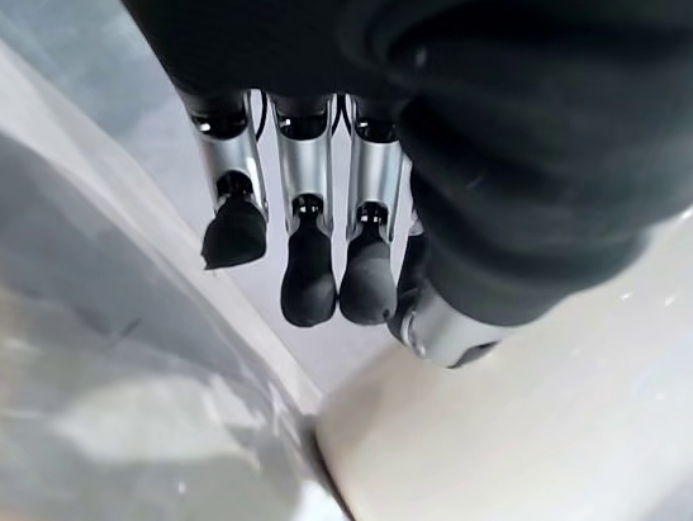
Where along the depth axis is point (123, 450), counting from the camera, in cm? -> About 7.0 centimeters.
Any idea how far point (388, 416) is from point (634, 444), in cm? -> Roughly 8.8 centimeters.
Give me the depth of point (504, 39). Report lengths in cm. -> About 4.8 centimeters.
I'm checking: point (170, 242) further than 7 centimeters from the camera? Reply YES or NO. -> YES.
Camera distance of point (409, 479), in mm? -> Around 130 millimeters.
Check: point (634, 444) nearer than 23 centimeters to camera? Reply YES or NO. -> YES.
